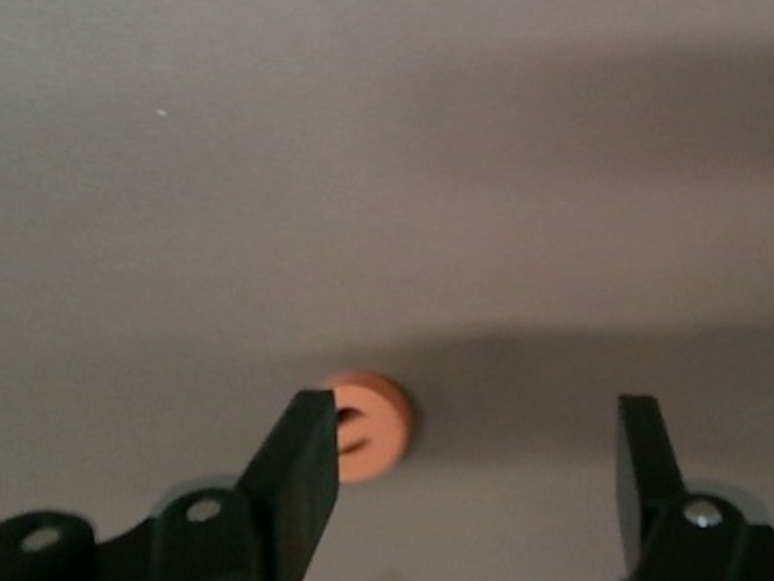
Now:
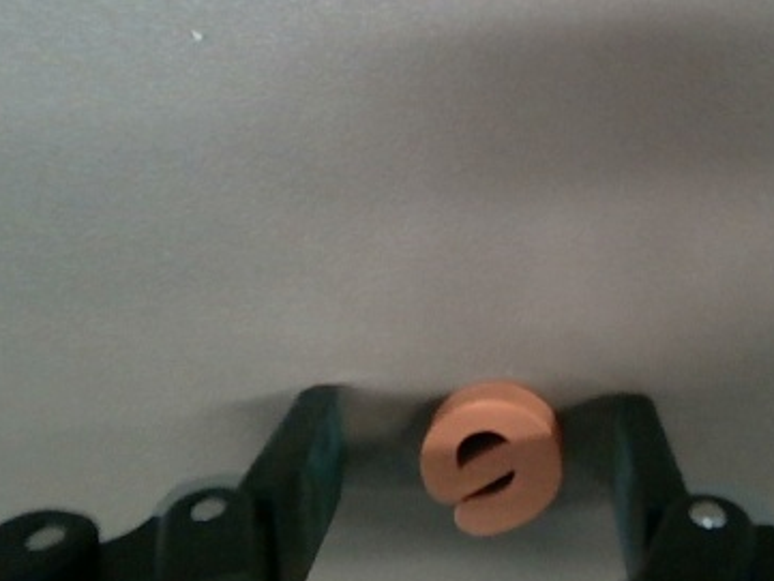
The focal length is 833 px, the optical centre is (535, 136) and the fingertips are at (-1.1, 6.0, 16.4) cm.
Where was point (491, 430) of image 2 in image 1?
[354, 406]
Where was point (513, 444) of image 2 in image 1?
[370, 418]
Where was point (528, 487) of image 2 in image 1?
[377, 451]
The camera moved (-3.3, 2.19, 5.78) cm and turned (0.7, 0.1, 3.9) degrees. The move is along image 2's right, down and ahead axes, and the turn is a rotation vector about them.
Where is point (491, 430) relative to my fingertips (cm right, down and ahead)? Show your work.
Match in image 1: (354, 406)
Lens distortion: small
Without the rotation = (354, 406) rotated by (-0.7, -0.1, -3.9) degrees = (371, 429)
Shift in x = 371 - 491 = -120 px
Pixels from centre = 371 - 535 = -164 px
Depth = (focal length * move right - pixels from centre * move ahead) / shift = (833 * (-3.3) - (-164) * 5.78) / (-120) = (-2748.9 - (-947.92)) / (-120) = -1800.98 / (-120) = 15.0 cm
Right of the camera = (x - centre x) * depth / focal length = (491 - 535) * 15.0 / 833 = -0.8 cm
Down from the camera = (y - centre y) * depth / focal length = (430 - 136) * 15.0 / 833 = 5.3 cm
From the fingertips = (right, down, depth) - fingertips = (-0.8, 5.3, 15.0) - (-1.1, 6.0, 16.4) = (0.3, -0.7, -1.4) cm
Would closing now pinch that exact spot? yes
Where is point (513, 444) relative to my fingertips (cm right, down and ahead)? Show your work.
Match in image 1: (370, 418)
Lens distortion: small
Without the rotation = (370, 418) rotated by (-0.7, -0.1, -3.9) degrees = (388, 440)
Shift in x = 388 - 513 = -125 px
Pixels from centre = 388 - 535 = -147 px
Depth = (focal length * move right - pixels from centre * move ahead) / shift = (833 * (-3.3) - (-147) * 5.78) / (-125) = (-2748.9 - (-849.66)) / (-125) = -1899.24 / (-125) = 15.2 cm
Right of the camera = (x - centre x) * depth / focal length = (513 - 535) * 15.2 / 833 = -0.4 cm
Down from the camera = (y - centre y) * depth / focal length = (444 - 136) * 15.2 / 833 = 5.6 cm
From the fingertips = (right, down, depth) - fingertips = (-0.4, 5.6, 15.2) - (-1.1, 6.0, 16.4) = (0.7, -0.4, -1.2) cm
Would closing now pinch that exact spot? yes
